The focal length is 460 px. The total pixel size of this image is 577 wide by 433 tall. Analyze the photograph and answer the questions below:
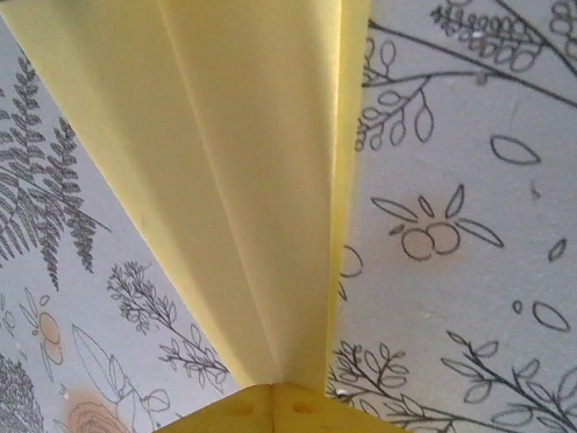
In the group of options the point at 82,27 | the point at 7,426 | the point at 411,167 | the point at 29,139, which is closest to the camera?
the point at 411,167

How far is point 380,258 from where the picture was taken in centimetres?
7.5

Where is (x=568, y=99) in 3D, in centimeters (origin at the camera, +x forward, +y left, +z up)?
(5.8, -3.5, 1.4)

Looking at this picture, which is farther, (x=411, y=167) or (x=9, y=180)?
(x=9, y=180)

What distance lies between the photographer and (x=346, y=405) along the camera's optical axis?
79 millimetres

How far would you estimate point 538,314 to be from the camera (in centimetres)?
6.5

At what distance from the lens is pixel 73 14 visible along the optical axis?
3.64 inches

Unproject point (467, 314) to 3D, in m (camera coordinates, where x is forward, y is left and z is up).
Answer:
(0.070, -0.027, -0.015)

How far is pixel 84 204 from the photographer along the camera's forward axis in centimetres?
11.3

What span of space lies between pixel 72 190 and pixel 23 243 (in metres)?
0.034

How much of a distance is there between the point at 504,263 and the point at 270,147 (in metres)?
0.041

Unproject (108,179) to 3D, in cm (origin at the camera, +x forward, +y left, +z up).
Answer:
(10.5, 4.2, 0.9)

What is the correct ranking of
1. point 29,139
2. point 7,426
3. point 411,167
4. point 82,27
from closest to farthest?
1. point 411,167
2. point 82,27
3. point 29,139
4. point 7,426

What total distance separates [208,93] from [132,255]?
47mm

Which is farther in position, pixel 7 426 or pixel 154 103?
pixel 7 426

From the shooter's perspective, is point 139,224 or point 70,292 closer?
point 139,224

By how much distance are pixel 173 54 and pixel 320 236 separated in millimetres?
43

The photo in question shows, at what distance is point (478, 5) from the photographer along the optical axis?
6.1 cm

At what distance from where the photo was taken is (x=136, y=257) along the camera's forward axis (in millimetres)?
107

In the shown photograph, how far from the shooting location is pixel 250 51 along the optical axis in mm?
75

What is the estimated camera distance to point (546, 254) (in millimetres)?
63

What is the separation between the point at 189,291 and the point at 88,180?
1.55 inches
